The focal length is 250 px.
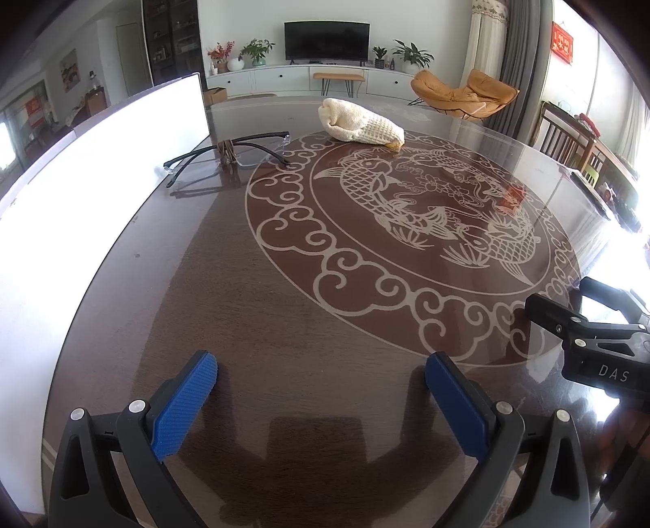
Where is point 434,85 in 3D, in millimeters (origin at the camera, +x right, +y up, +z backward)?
(947, 1605, -1408)

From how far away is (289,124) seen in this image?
0.301 meters

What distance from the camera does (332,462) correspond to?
0.288ft

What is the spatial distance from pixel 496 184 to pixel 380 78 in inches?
101.82

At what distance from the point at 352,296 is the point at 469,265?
0.090 meters

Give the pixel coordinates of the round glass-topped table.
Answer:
(252, 308)

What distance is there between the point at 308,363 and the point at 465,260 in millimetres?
128

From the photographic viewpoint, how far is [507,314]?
5.08 inches

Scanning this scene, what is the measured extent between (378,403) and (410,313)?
0.173ft

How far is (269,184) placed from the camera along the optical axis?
0.665 ft

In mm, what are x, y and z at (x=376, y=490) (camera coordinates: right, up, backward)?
(26, -91, -79)

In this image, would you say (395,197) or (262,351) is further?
(395,197)

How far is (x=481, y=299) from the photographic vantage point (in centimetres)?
13.6

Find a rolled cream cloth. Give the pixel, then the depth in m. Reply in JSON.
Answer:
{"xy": [361, 126], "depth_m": 0.236}

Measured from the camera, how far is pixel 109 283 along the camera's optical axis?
141 mm

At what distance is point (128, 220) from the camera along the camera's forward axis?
178mm

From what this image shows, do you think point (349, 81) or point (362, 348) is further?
point (349, 81)

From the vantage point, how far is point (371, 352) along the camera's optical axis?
4.67 inches

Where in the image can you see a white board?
(101,162)

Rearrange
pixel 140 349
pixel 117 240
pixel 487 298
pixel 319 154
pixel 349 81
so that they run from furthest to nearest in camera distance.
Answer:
1. pixel 349 81
2. pixel 319 154
3. pixel 117 240
4. pixel 487 298
5. pixel 140 349

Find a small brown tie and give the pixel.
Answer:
[227,151]
